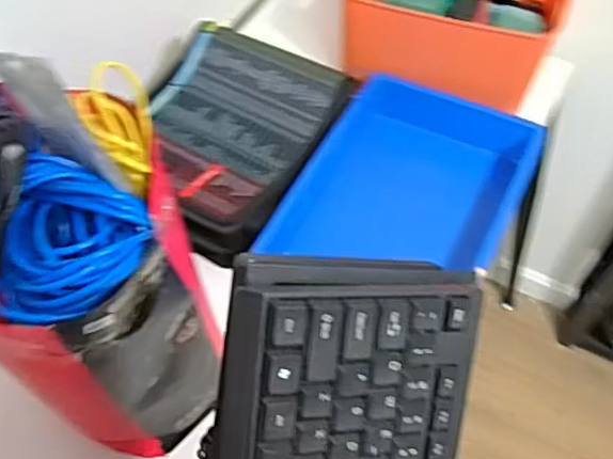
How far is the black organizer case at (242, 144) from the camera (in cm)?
104.8
